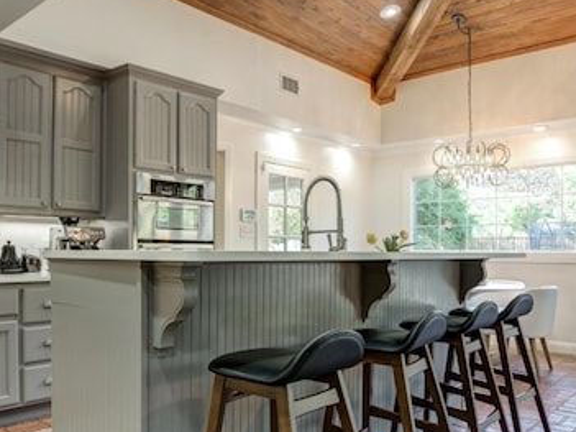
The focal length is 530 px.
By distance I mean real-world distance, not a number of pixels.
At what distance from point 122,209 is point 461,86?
177 inches

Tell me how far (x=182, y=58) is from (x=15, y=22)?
59.8 inches

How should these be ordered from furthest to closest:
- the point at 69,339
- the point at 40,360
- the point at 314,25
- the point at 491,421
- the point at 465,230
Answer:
the point at 465,230, the point at 314,25, the point at 40,360, the point at 491,421, the point at 69,339

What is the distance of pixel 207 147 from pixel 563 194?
404cm

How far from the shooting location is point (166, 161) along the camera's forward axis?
13.6ft

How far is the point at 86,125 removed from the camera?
13.1 ft

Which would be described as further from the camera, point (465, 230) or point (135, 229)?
point (465, 230)

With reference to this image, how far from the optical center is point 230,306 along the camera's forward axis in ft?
6.31

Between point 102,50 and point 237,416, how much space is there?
3.22 m

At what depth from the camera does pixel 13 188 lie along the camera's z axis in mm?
3559

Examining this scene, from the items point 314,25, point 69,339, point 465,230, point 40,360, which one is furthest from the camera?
point 465,230

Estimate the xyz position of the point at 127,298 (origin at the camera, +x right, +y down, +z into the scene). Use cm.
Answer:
(-53, 27, 170)

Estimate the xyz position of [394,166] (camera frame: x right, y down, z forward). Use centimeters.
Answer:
(145, -66, 731)

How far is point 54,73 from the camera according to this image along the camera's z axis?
3.81 m

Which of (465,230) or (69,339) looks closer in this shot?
(69,339)

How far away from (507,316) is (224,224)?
311cm

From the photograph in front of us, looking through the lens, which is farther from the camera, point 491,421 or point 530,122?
point 530,122

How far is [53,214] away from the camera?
3.76 metres

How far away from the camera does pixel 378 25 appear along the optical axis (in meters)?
5.95

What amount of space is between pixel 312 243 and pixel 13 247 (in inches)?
142

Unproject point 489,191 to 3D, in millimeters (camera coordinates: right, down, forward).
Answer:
(2445, -285, 6506)

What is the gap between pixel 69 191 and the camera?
12.7ft

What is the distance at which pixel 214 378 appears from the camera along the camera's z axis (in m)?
1.79
